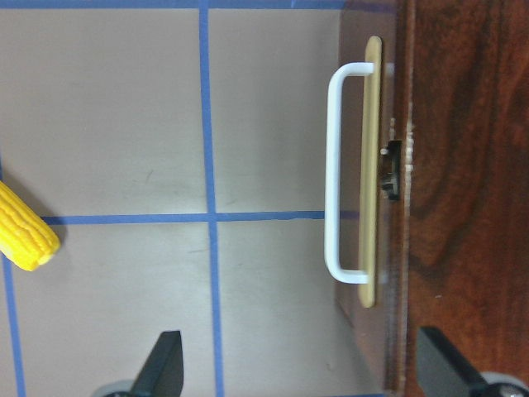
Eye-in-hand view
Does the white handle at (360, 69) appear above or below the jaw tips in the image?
above

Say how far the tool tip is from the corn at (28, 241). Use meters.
0.359

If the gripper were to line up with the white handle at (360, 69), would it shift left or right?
right

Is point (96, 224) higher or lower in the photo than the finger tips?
higher

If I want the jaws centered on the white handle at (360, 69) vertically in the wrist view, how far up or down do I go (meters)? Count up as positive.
0.138

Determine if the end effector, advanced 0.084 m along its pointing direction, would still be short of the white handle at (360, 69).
yes

